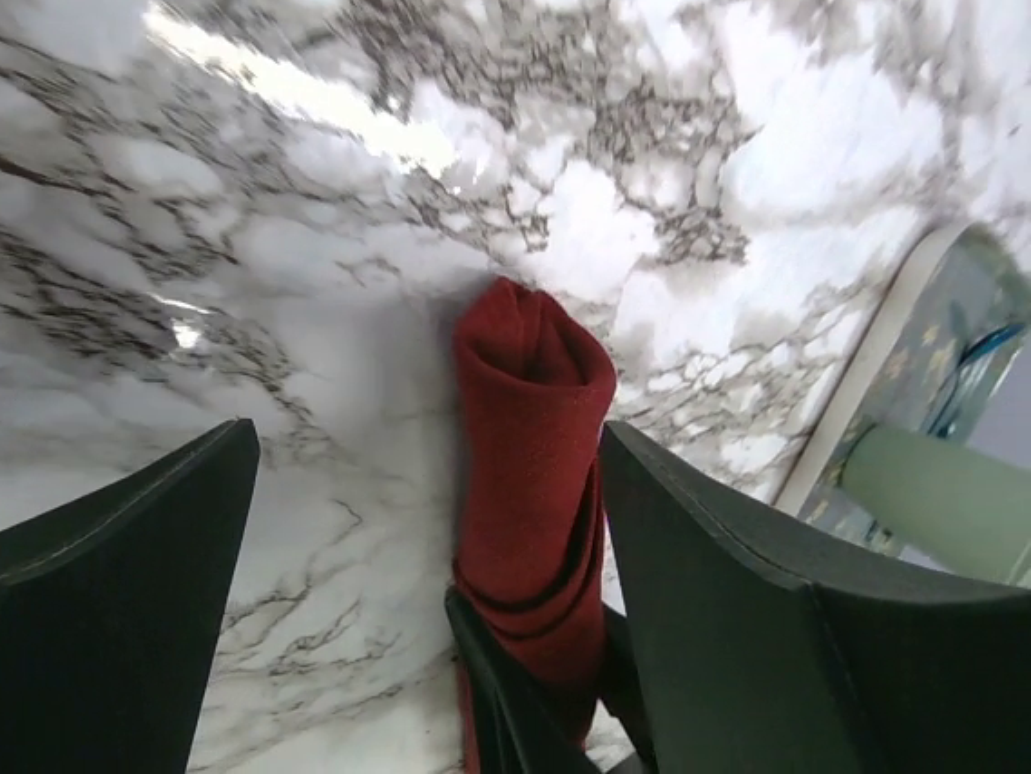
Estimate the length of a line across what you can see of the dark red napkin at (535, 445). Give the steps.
True size ≈ 12.5 cm
Edge pixels: (535, 292), (535, 677)
Size in pixels = 677 − 292 = 385 px
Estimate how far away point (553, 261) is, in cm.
22.8
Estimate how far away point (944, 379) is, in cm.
54.5
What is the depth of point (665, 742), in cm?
10.5
